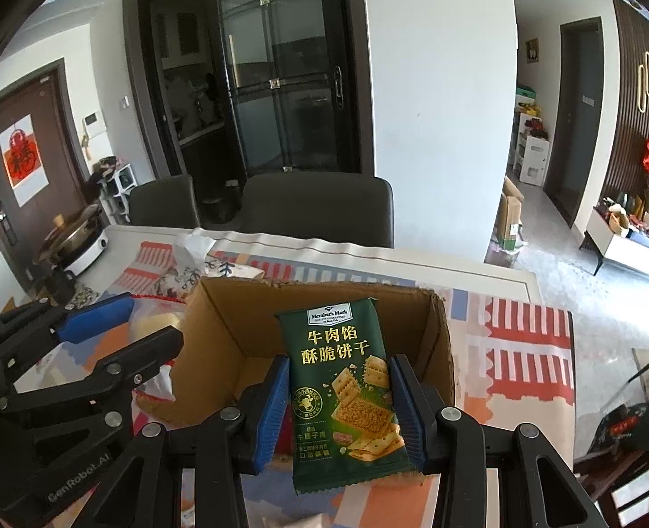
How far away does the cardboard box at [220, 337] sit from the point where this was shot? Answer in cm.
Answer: 29.5cm
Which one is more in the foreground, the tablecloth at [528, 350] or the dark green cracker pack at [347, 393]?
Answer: the dark green cracker pack
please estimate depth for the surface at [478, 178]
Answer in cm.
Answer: 104.1cm
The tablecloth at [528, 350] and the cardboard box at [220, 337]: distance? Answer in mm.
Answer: 416mm
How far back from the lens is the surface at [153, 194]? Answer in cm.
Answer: 81.8cm
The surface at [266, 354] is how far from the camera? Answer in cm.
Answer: 33.3cm
